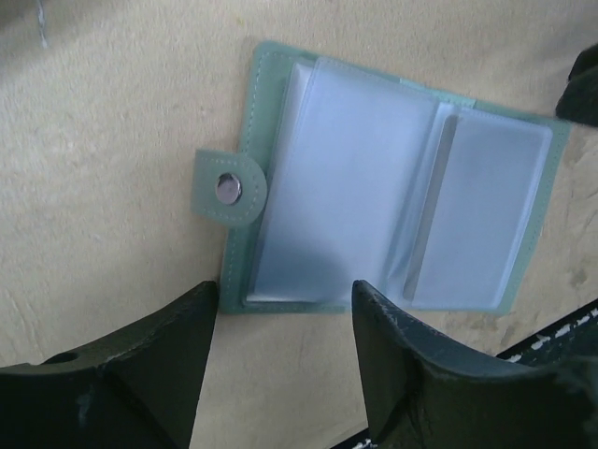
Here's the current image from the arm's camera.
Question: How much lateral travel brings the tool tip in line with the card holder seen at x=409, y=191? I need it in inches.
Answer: Right: 2.1 inches.

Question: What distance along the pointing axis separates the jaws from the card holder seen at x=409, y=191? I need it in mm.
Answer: 35 millimetres.

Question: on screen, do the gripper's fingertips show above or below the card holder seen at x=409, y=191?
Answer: Below.

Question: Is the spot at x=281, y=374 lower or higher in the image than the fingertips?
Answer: Lower.

